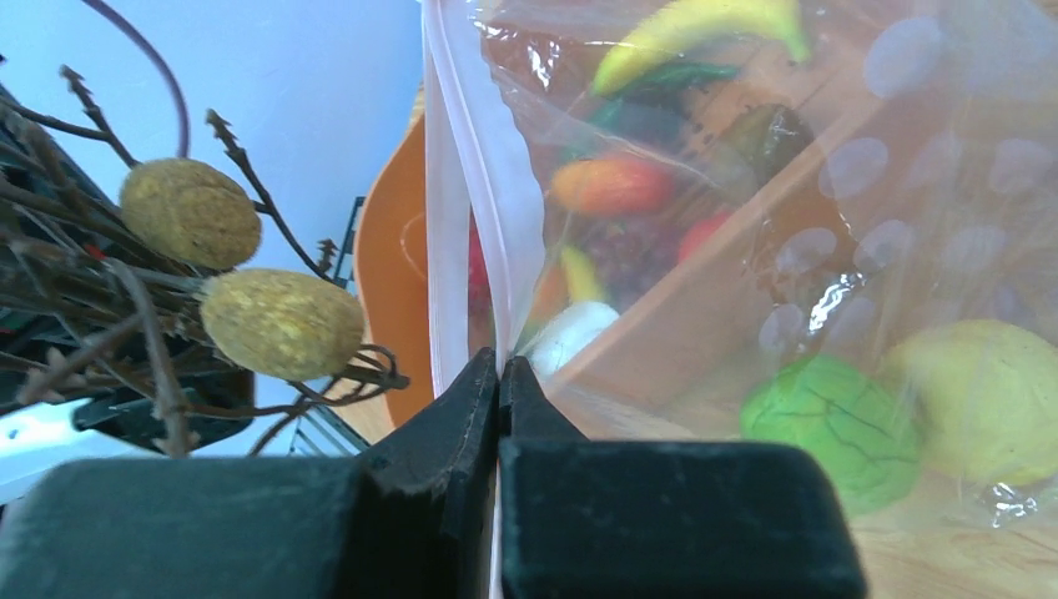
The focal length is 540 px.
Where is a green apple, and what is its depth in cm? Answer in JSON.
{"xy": [830, 418], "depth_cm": 28.7}
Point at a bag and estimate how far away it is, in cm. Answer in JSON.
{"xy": [799, 250], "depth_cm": 30.9}
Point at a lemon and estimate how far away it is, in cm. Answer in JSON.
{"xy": [986, 399], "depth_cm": 27.1}
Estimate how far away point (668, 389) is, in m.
0.32
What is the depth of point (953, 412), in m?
0.28
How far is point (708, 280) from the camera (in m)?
0.31
